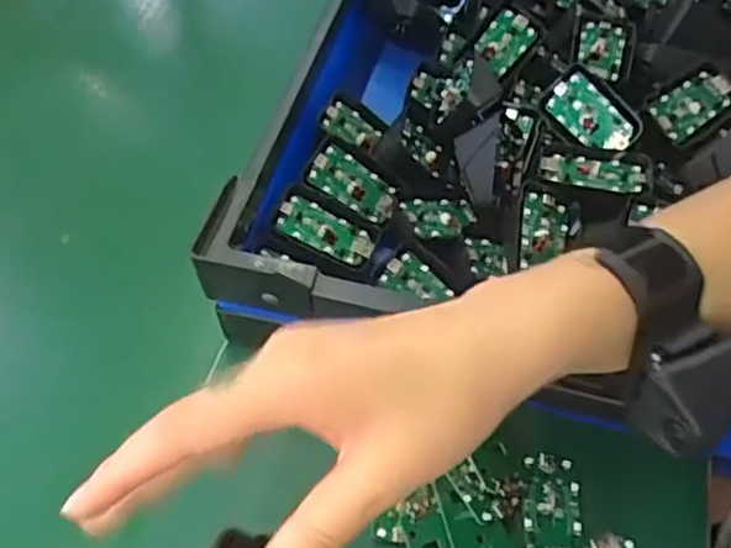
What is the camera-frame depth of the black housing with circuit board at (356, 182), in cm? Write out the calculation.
Edges: (312, 158), (394, 208)
True size across the view ~ 6.5 cm
Size in pixels = sqrt((394 - 312)**2 + (208 - 158)**2) = 96 px
Focal length ~ 720 px
Depth = focal length * true size / size in pixels = 720 * 6.5 / 96 = 48.8 cm
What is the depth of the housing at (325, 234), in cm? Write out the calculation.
Edges: (280, 204), (371, 256)
True size across the view ~ 6.8 cm
Size in pixels = sqrt((371 - 280)**2 + (256 - 204)**2) = 105 px
Depth = focal length * true size / size in pixels = 720 * 6.8 / 105 = 46.6 cm
